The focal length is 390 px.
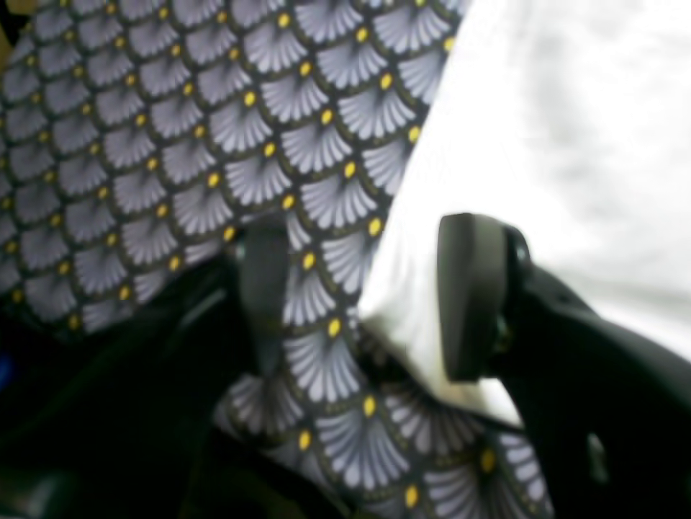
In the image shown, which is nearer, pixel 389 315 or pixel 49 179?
pixel 389 315

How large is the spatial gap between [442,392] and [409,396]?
0.012 metres

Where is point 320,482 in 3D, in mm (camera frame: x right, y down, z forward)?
(-8, 75, 132)

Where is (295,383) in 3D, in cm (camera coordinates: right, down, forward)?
(-1.8, 4.5, 14.2)

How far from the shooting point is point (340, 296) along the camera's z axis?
14.4 centimetres

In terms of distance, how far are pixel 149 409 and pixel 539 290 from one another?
0.075 m

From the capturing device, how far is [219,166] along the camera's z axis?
17.6cm

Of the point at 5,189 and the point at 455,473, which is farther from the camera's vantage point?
the point at 5,189

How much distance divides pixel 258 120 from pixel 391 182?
70mm

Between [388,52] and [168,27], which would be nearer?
[388,52]

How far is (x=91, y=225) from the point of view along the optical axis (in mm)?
191

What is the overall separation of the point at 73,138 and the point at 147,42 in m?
0.063

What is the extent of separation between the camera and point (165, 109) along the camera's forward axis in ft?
0.637

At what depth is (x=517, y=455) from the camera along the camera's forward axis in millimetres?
114

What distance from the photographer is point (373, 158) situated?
15.4 centimetres

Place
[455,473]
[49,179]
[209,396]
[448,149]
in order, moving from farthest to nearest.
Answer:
[49,179]
[448,149]
[455,473]
[209,396]

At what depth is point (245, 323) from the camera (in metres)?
0.089

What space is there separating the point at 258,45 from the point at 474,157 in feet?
0.382

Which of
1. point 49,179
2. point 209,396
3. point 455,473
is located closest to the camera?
point 209,396

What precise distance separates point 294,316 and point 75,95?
181 mm

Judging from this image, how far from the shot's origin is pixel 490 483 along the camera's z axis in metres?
0.114

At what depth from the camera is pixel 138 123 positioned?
0.650 ft

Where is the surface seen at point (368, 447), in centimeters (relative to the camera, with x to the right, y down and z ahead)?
(0.8, 6.2, 12.8)
